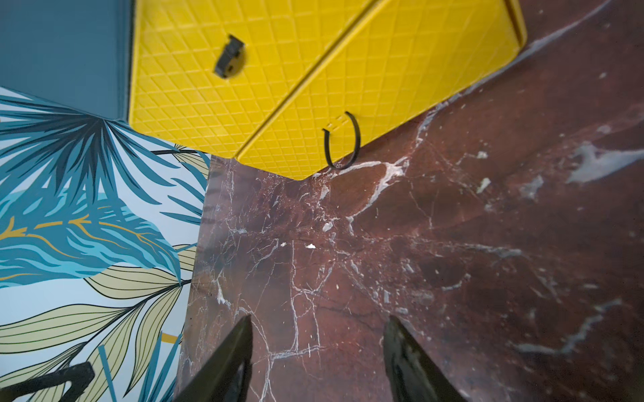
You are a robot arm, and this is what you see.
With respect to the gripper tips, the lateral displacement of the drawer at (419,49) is 4.6 centimeters to the right.
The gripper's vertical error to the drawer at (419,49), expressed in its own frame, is 9.9 centimeters up.
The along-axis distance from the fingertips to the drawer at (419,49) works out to 6.0 centimeters.
